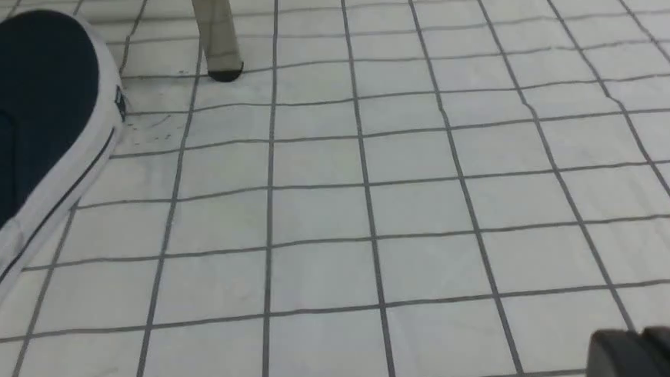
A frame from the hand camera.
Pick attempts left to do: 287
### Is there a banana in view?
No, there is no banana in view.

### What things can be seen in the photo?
White surface with dark grid lines, dark rounded object with a white rim, beige post with a black tip, part of a dark gripper

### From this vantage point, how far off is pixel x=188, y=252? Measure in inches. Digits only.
12.7

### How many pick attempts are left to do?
287 pick attempts

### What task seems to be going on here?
No clear task can be made out, as the gripper is just over a mostly bare surface.

